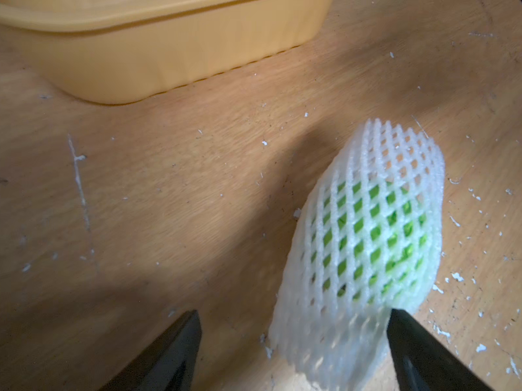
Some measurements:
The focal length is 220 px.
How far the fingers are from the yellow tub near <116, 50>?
I'd put it at 5.8 inches.

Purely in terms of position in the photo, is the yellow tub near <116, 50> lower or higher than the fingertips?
In the photo, the yellow tub near <116, 50> appears higher than the fingertips.

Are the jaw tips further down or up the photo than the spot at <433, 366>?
The jaw tips are further up in the photo.

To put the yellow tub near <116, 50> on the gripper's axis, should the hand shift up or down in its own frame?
It's up in the gripper's frame.

